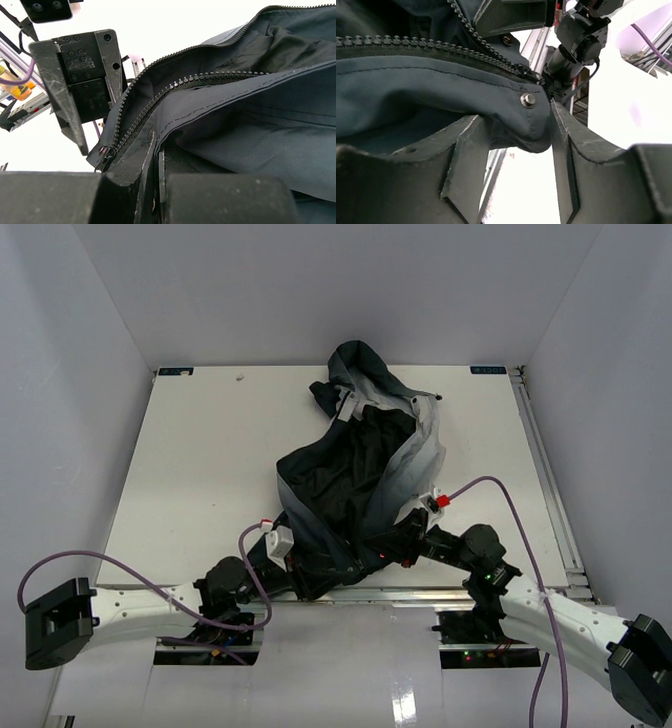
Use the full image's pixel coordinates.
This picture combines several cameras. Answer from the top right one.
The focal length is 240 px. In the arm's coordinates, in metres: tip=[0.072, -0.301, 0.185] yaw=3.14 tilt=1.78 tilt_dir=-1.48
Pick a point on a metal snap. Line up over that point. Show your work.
Metal snap: at (529, 100)
Spot straight below the gripper: (520, 107)
Error right in the image ≈ 0.003 m
Error up in the image ≈ 0.001 m
Image right, in the arm's axes = (cos(yaw), sin(yaw)) = (cos(3.14), sin(3.14)) = (-1.000, 0.002)
Image up, in the arm's axes = (-sin(yaw), cos(yaw)) = (-0.002, -1.000)
Move = error right · image right + error up · image up = 0.003 · (-1.000, 0.002) + 0.001 · (-0.002, -1.000) = (-0.003, -0.001) m
New position = tip + move = (0.072, -0.301) + (-0.003, -0.001) = (0.069, -0.302) m
Length of the move = √((-0.003)² + (-0.001)²) = 0.003 m
Lined up to begin with (within 0.02 m)? 0.003 < 0.02, so yes
